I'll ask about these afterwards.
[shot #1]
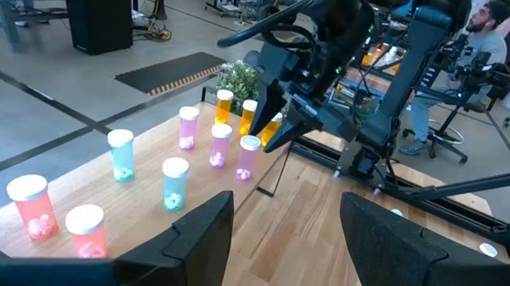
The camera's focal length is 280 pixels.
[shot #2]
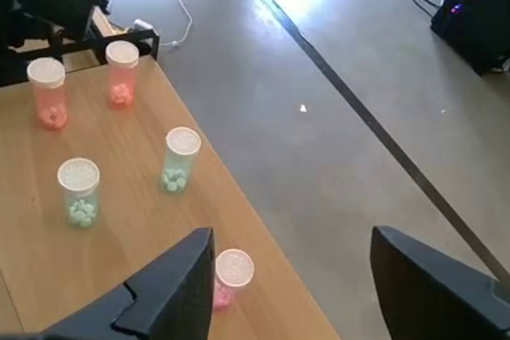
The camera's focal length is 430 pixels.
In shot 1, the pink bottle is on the left.
